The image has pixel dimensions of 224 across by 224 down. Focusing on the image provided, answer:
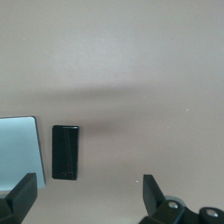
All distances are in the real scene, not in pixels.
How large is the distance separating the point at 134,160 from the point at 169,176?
119mm

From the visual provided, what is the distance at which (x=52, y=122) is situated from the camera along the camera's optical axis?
480 mm

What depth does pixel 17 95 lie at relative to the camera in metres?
0.458

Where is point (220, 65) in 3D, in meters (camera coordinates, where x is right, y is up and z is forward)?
(0.284, 0.123, 0.483)

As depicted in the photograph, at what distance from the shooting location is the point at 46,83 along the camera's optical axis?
45.7 cm

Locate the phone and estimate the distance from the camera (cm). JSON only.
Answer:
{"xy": [65, 151], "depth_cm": 48.9}

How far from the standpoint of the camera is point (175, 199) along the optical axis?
0.561m

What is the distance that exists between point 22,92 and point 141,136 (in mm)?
341

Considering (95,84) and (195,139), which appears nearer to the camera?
(95,84)

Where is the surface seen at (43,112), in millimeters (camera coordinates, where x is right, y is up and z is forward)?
(-183, -2, 472)

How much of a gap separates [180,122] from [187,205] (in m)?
0.272

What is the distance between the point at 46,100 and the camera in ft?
1.531

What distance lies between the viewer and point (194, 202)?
569 mm

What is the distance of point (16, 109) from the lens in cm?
46.5

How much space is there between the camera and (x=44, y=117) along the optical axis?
475 mm

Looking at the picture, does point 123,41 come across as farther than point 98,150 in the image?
No

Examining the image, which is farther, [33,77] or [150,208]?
[33,77]

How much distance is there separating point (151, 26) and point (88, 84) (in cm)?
21.2
